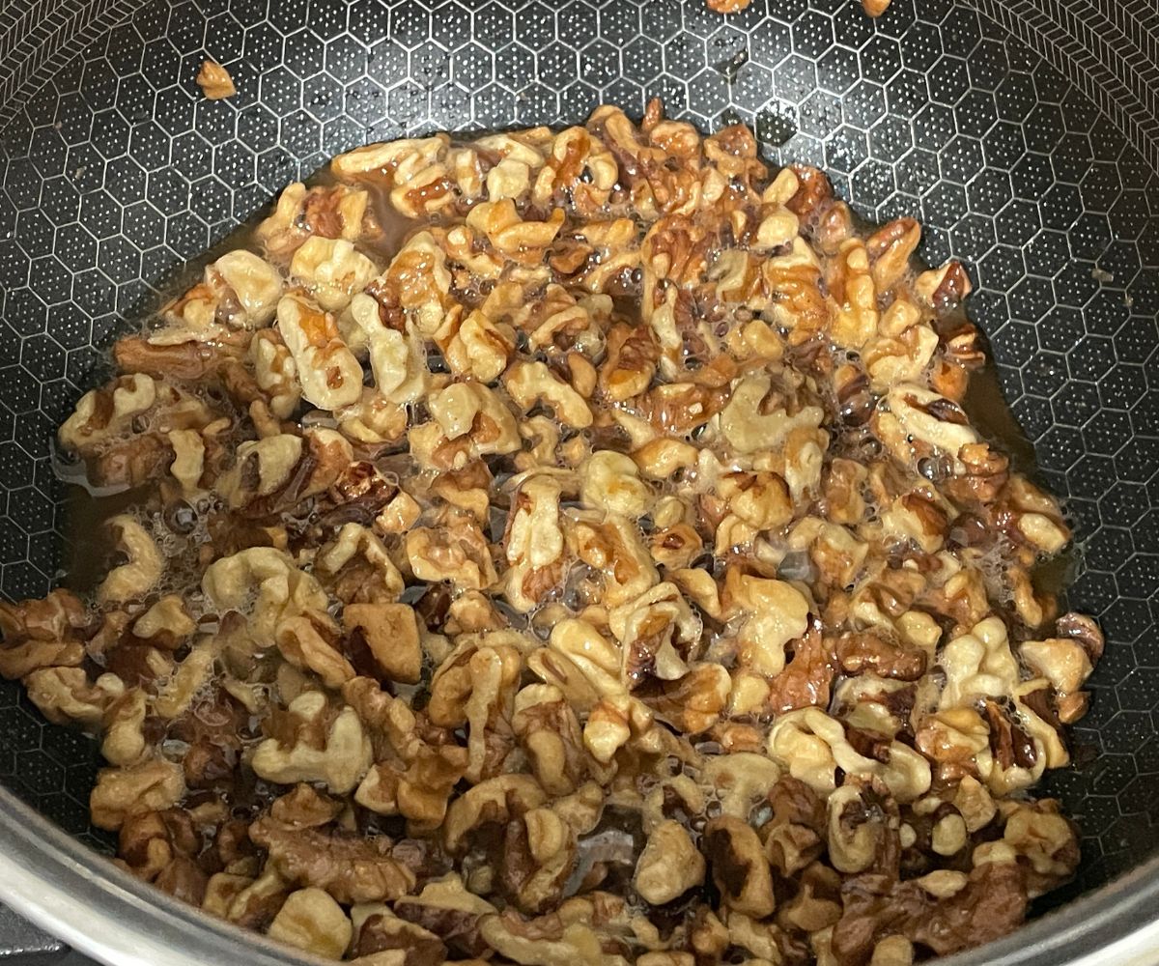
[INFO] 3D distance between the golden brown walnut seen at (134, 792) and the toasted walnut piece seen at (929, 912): 121 mm
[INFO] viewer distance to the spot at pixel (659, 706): 282 mm
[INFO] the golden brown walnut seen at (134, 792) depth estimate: 264 mm
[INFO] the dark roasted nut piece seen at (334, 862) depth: 256 mm
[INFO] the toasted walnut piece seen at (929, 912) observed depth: 258 mm
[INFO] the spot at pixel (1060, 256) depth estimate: 314 mm
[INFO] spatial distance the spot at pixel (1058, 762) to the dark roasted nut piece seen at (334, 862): 116 mm
